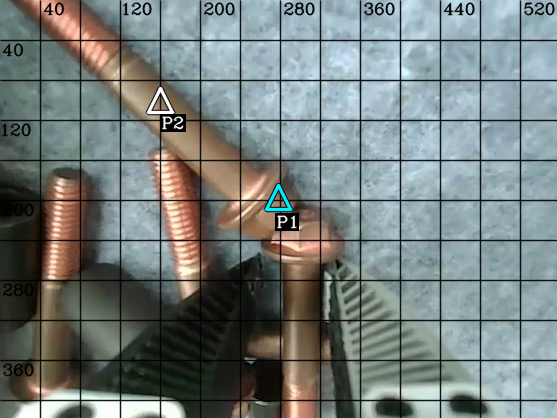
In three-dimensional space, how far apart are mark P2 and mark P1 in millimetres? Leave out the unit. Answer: 33
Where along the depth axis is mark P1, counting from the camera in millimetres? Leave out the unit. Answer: 101
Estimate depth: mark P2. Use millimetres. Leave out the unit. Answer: 93
